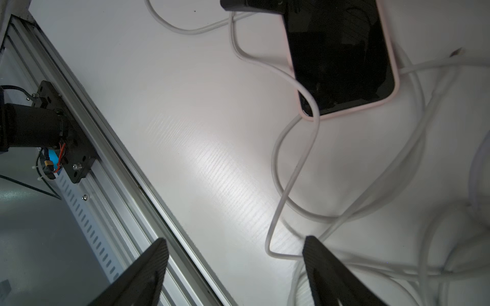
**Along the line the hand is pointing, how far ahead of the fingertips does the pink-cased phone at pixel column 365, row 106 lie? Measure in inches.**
About 3.5 in

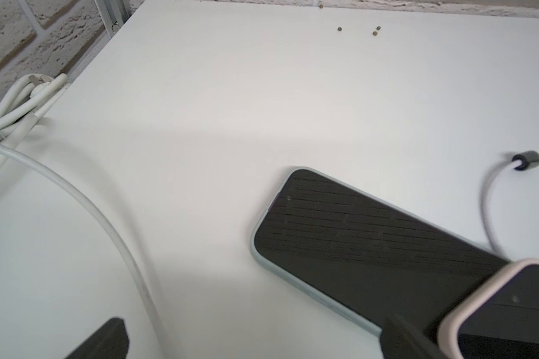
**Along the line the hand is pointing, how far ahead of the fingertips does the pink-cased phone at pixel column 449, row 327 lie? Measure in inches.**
About 0.9 in

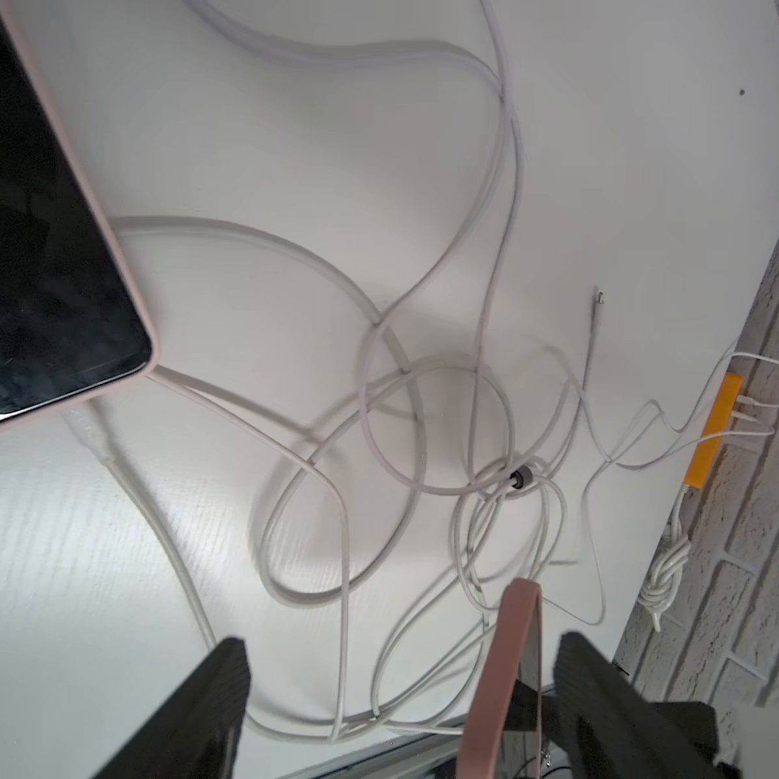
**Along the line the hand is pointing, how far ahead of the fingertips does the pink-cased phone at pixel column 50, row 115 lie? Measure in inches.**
About 4.3 in

